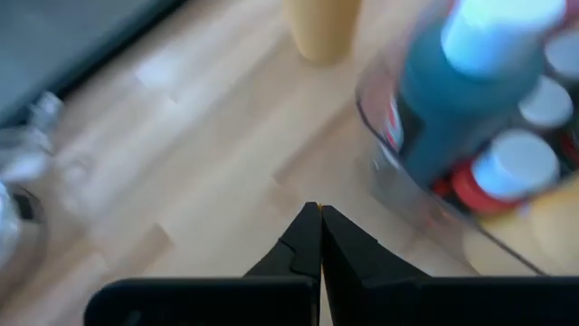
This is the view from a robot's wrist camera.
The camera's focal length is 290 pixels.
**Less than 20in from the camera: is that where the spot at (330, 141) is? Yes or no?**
yes

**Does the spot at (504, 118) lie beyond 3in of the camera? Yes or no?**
yes

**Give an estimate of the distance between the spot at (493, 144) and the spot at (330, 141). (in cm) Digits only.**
13.6

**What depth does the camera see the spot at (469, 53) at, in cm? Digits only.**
9.8

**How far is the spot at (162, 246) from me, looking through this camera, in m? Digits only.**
0.242

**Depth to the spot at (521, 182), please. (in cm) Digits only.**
13.1

